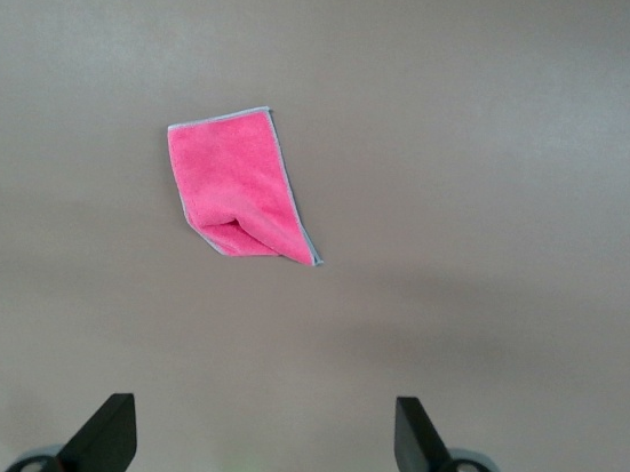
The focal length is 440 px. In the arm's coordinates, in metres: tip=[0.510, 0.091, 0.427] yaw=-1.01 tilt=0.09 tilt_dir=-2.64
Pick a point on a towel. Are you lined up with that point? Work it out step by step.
Towel: pixel (239, 205)
Spot straight below the gripper: (289, 222)
Offset right in the image ≈ -0.063 m
Offset up in the image ≈ 0.024 m
Image right, in the arm's axes = (cos(yaw), sin(yaw)) = (cos(-1.01), sin(-1.01)) = (0.532, -0.847)
Image up, in the arm's axes = (-sin(yaw), cos(yaw)) = (0.847, 0.532)
Move = offset right · image right + offset up · image up = -0.063 · (0.532, -0.847) + 0.024 · (0.847, 0.532) = (-0.013, 0.066) m
New position = tip + move = (0.510, 0.091) + (-0.013, 0.066) = (0.497, 0.157) m
Length of the move = √((-0.013)² + 0.066²) = 0.067 m
Lined up (within 0.02 m)? 0.067 ≥ 0.02, so no
